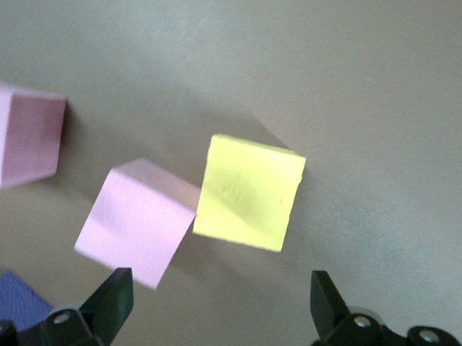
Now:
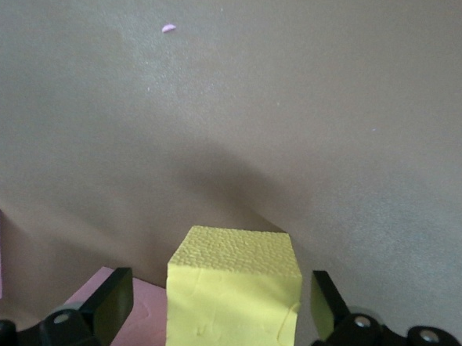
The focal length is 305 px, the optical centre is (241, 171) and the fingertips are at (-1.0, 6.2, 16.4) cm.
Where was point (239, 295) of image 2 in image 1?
[259, 165]
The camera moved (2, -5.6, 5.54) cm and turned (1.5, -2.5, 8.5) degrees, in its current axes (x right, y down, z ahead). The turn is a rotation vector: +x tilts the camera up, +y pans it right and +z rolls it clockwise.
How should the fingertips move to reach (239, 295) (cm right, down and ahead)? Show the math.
Same point in image 1: (259, 165)
Lens distortion: small
With the camera's turn undone = (259, 165) rotated by (-1.5, 2.5, -8.5) degrees = (272, 169)
Shift in y = 169 - 295 = -126 px
Pixels from centre = 169 - 171 = -2 px
Depth = (focal length * move down - pixels from centre * move ahead) / shift = (305 * (-5.6) - (-2) * 5.54) / (-126) = (-1708 - (-11.08)) / (-126) = -1696.92 / (-126) = 13.5 cm
Right of the camera = (x - centre x) * depth / focal length = (239 - 241) * 13.5 / 305 = -0.1 cm
Down from the camera = (y - centre y) * depth / focal length = (295 - 171) * 13.5 / 305 = 5.5 cm
Offset = (right, down, depth) - fingertips = (-0.1, 5.5, 13.5) - (-1.0, 6.2, 16.4) = (0.9, -0.7, -2.9) cm
Would closing now pinch that exact spot? maybe
